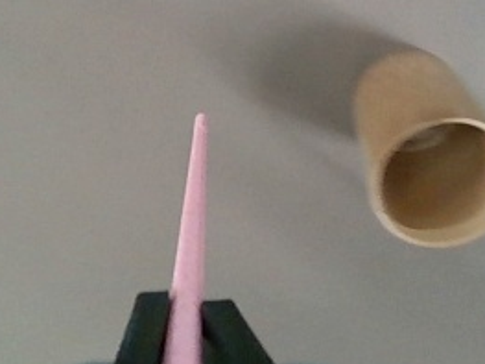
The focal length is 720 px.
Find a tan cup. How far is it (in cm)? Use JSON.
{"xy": [443, 170], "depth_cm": 47.4}
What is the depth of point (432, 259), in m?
0.553
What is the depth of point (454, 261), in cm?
55.2
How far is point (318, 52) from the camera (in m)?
0.504
